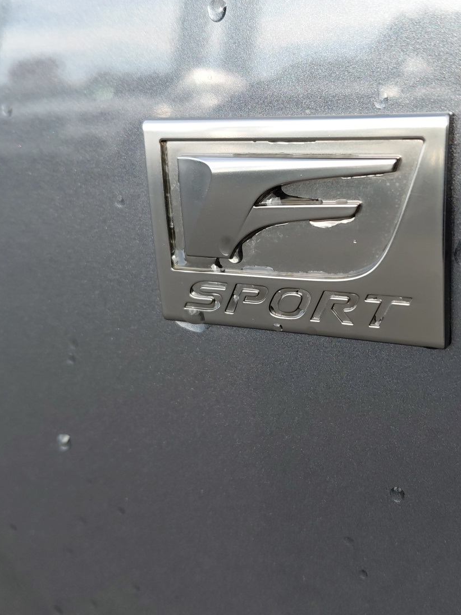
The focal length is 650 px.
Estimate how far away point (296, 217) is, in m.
0.14
